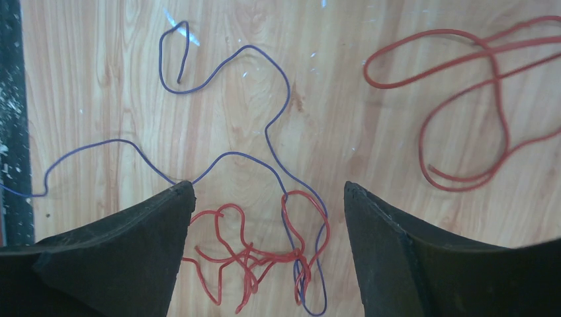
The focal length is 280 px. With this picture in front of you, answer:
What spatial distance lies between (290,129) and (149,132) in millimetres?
112

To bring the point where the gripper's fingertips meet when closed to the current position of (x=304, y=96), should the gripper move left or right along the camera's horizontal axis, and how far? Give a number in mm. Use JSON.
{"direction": "right", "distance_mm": 27}

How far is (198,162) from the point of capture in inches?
9.17

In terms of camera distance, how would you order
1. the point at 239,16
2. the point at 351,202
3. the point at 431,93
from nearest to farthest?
the point at 351,202 → the point at 239,16 → the point at 431,93

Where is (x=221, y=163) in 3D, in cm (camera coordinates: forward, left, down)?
(23.4, 4.6, 0.5)

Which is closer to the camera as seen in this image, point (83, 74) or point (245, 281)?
point (83, 74)

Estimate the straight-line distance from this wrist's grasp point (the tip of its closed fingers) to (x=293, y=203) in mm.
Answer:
102

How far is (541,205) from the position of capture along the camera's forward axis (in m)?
0.261

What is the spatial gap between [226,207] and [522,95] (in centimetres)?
26.5

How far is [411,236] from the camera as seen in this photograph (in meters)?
0.077

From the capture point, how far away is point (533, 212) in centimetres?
26.3

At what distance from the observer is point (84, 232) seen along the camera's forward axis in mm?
83

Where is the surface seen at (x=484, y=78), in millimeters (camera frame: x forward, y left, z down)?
(229, -168, -64)

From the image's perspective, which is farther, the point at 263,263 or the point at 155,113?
the point at 263,263

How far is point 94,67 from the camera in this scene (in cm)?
21.0

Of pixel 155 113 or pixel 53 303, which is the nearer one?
pixel 53 303

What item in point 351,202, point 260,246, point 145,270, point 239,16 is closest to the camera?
point 145,270

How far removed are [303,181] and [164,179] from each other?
0.383 feet

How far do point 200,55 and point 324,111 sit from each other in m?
0.104

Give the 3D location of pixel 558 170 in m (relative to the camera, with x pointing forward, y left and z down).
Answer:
(0.253, -0.252, 0.012)

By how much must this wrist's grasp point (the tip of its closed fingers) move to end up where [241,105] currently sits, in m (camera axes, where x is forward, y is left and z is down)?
(0.074, 0.022, -0.059)

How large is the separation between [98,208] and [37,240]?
0.207 ft

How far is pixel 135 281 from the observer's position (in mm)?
91

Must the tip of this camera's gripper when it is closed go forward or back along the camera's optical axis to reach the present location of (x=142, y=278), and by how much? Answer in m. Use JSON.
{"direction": "back", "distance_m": 0.054}

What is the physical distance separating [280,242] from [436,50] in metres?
0.205

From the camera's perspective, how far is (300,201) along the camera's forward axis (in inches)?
9.71

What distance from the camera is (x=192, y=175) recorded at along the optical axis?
0.773 ft
